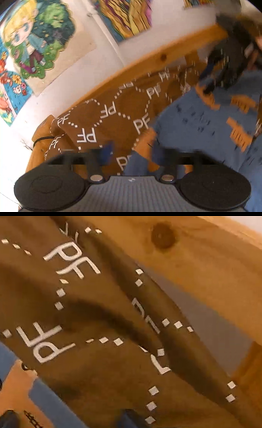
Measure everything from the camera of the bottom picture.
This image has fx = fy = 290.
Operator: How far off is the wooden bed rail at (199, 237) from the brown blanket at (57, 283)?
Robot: Approx. 0.098 m
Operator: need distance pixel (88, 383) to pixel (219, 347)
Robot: Approx. 0.091 m
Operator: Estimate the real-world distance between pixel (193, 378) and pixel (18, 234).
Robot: Approx. 0.154 m
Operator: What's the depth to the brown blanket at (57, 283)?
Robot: Approx. 0.178 m
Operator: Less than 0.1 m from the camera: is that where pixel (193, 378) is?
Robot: Nope
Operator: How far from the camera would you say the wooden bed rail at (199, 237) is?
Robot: Approx. 0.179 m
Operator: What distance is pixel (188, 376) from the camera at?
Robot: Approx. 0.171 m
